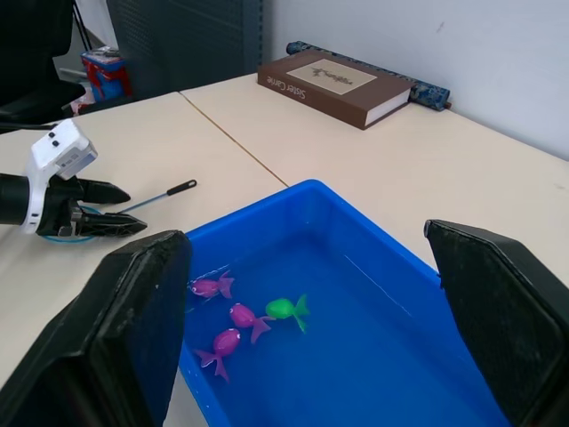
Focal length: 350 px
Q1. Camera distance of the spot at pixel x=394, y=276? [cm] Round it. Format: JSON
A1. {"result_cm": 29}

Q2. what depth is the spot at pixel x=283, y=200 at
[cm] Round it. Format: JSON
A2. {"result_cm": 31}

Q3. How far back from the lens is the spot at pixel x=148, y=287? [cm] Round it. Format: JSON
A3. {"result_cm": 7}

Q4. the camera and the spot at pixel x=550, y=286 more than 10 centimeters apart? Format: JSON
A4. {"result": false}

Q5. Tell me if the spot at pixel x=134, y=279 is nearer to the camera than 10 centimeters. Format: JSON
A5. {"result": true}

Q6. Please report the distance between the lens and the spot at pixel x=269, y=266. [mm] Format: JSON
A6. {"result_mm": 339}

